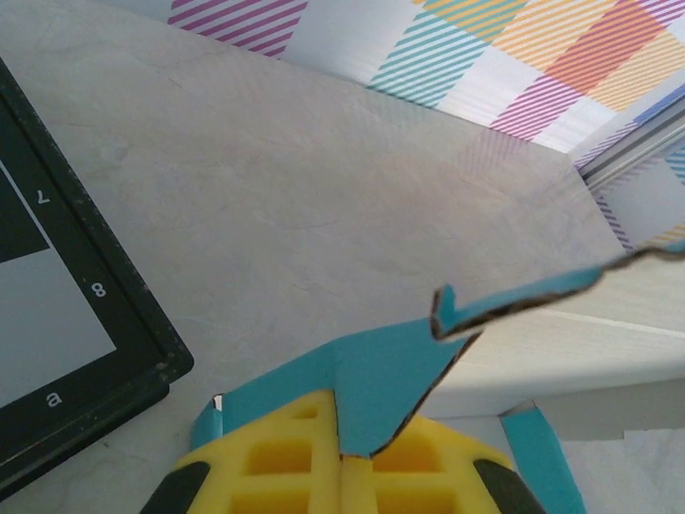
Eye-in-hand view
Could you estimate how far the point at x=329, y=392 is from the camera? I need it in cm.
8.9 cm
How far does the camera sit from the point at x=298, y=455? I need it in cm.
7.1 cm
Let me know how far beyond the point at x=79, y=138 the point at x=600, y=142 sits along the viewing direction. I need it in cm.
37.4 cm
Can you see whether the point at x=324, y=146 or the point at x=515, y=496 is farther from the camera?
The point at x=324, y=146
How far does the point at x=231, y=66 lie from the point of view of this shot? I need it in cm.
29.7 cm
